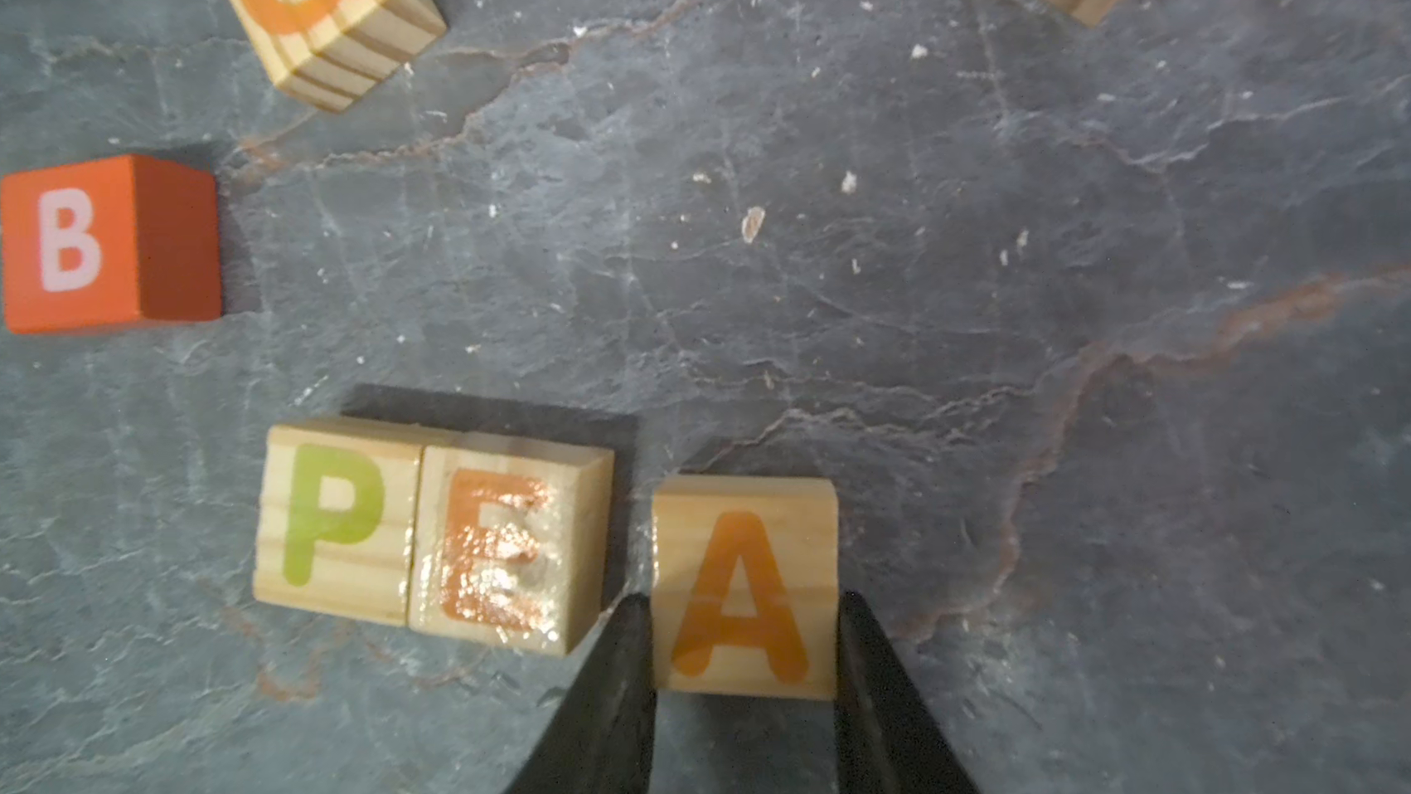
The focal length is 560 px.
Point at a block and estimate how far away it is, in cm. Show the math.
Pixel: (746, 534)
Opposite edges: (654, 584), (837, 589)
Apparent size = √((837 − 654)² + (589 − 584)²) = 183 px
Physical size ≈ 2.8 cm
Depth = focal length × physical size ÷ apparent size = 560 × 2.8 ÷ 183 = 8.6 cm
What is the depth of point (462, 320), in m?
0.112
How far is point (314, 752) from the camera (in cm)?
11.3
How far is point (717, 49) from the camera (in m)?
0.108
